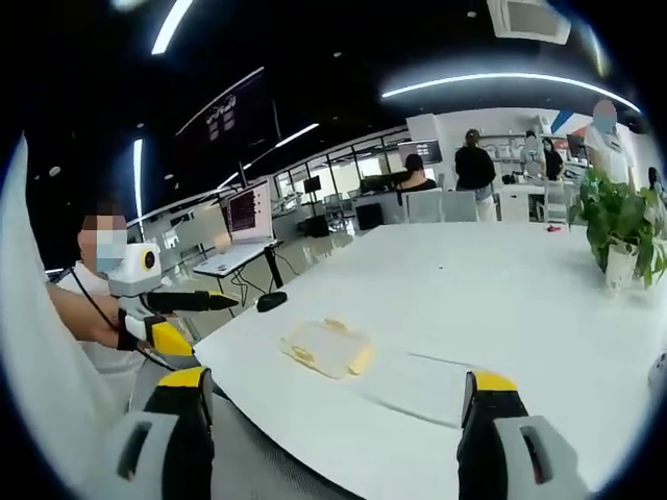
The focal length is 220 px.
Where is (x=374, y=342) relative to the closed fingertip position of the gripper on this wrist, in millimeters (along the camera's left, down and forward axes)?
(-64, 88, 265)

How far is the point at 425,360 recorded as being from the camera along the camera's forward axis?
311 mm

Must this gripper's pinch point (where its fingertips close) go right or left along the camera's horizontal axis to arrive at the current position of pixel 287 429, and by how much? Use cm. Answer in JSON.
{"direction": "left", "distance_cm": 8.0}

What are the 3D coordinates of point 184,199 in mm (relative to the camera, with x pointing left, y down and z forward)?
(4011, -1789, 4679)

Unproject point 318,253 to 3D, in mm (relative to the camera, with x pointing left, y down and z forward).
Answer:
(303, -229, 3998)

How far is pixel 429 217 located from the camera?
1285 mm

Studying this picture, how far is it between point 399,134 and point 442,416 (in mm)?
5963

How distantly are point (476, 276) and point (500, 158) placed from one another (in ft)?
15.997

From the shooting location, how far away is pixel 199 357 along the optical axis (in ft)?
1.463

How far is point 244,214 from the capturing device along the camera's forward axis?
86.7 centimetres

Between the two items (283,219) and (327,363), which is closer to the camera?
(327,363)

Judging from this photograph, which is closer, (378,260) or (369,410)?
(369,410)

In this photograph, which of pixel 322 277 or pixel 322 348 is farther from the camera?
pixel 322 277

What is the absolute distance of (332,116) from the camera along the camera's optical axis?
392.3 cm

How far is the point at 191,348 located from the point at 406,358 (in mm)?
314

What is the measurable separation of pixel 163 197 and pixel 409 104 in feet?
20.852

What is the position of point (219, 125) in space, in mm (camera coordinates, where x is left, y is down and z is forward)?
(462, -563, 654)

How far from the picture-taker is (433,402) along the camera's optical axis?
0.772 feet

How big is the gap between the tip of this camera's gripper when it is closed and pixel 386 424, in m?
0.189

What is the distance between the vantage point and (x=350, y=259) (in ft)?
2.810

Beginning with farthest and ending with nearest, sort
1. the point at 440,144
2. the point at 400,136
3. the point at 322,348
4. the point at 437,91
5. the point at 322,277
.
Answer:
1. the point at 400,136
2. the point at 440,144
3. the point at 437,91
4. the point at 322,277
5. the point at 322,348

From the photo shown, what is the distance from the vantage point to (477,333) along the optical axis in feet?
1.055

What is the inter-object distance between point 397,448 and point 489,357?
20.1 cm

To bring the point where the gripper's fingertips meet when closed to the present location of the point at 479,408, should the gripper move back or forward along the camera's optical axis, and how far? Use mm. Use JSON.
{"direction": "back", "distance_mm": 71}

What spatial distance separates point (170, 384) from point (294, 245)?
5.118 metres

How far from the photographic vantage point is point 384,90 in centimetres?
304.3

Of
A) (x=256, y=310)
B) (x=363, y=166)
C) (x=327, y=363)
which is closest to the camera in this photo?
(x=327, y=363)
